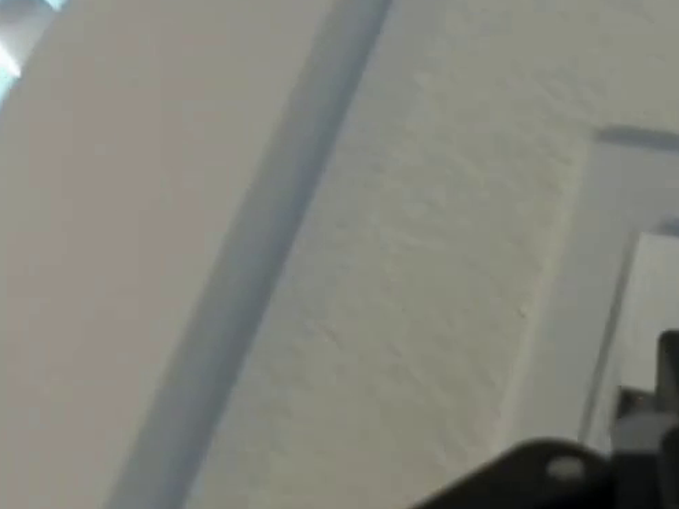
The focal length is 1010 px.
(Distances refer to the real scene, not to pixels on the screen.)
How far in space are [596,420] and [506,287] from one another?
0.040 meters

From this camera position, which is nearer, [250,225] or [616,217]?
[616,217]

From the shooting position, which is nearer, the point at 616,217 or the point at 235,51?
the point at 616,217

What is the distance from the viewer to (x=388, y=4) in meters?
0.261

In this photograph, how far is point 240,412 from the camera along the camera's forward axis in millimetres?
213

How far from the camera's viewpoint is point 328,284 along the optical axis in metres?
0.224

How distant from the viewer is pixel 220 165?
235 millimetres

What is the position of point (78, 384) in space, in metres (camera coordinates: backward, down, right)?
(-0.215, 0.026, -0.051)

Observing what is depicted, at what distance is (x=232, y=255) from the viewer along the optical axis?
0.223m

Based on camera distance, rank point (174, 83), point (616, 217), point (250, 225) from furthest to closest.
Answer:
point (174, 83) → point (250, 225) → point (616, 217)

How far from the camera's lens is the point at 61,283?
0.753 feet

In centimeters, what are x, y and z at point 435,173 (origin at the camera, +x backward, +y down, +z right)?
(-23.2, -1.9, 2.2)

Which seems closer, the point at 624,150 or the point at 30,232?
the point at 624,150

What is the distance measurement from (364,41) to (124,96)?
0.059 meters

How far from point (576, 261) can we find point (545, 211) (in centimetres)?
2.0

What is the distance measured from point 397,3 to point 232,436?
4.71 inches

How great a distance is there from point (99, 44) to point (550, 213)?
123 mm

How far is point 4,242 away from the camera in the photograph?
0.240 meters

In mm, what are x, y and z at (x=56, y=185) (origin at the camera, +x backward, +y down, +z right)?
(-245, -15, -63)

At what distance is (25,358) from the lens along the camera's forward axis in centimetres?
22.2

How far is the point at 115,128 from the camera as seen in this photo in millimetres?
249

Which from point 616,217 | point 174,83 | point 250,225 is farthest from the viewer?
point 174,83

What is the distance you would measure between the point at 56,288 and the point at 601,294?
116 mm
